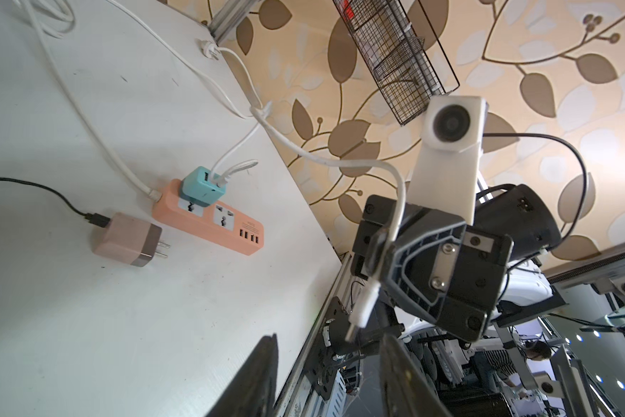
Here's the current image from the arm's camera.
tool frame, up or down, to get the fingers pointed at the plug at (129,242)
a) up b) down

b

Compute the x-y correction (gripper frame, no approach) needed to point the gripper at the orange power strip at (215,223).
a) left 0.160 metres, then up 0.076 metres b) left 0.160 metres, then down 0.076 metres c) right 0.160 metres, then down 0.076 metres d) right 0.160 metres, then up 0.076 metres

b

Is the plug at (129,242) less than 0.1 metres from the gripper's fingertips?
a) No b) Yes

a

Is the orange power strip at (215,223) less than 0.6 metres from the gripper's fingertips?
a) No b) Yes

b

